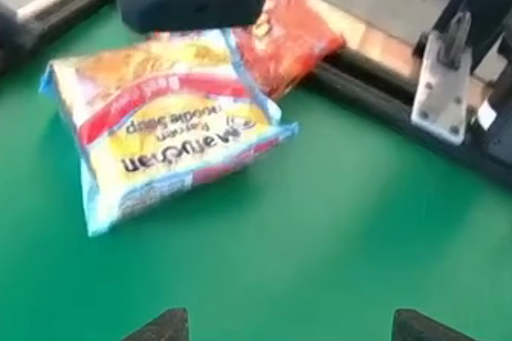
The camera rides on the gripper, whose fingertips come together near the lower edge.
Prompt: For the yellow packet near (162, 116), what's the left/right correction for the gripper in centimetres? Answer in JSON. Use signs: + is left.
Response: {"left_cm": 6.3}

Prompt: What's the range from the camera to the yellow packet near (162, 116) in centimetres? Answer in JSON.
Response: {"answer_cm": 30.7}

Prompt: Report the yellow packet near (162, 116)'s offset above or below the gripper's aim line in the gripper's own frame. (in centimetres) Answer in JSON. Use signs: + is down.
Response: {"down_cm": -2.4}

